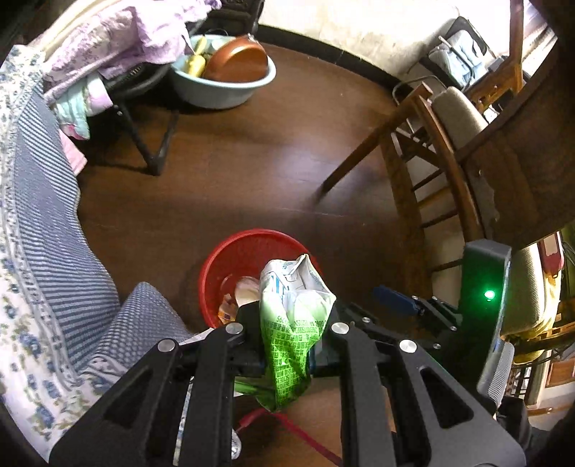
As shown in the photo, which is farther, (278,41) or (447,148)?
(278,41)

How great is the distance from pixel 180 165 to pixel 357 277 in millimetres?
597

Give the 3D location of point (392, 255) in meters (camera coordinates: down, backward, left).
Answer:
(0.089, -0.703, -0.360)

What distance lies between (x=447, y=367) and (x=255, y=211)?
0.540 meters

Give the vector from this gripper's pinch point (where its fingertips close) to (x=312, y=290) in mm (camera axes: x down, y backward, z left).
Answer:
(-9, 39, -10)

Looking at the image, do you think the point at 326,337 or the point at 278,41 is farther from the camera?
the point at 278,41

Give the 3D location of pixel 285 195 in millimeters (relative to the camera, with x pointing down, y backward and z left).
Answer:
(-99, -629, 7)

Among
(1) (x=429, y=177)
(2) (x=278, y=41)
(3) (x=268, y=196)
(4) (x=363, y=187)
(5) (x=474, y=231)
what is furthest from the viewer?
(2) (x=278, y=41)

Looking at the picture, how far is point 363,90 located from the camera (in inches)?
42.90

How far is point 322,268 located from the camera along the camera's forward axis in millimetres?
591

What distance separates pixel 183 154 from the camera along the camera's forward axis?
0.555 metres

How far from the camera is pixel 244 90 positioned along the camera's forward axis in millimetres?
576

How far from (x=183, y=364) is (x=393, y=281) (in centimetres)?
73.1

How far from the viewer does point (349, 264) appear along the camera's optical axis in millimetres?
626

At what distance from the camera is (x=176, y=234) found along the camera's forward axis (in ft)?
1.586

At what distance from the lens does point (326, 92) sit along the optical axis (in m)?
0.920

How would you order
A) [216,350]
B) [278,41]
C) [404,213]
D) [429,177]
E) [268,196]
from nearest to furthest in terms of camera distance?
[216,350] → [429,177] → [404,213] → [268,196] → [278,41]

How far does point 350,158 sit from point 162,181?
1.679ft

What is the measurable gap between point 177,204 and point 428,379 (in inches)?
22.55

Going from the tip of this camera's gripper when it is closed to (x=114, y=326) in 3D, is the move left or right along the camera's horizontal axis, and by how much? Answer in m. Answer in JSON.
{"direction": "left", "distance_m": 0.160}

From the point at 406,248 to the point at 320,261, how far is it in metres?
0.272

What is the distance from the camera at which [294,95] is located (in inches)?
32.41

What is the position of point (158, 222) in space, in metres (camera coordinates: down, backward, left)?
(-0.018, -0.474, 0.316)

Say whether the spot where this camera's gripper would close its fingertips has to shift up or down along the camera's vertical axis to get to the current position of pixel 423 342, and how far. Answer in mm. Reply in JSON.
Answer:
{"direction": "down", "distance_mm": 49}

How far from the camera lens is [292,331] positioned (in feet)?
0.246

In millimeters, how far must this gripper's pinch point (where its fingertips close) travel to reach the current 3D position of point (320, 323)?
52

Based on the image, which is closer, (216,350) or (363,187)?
(216,350)
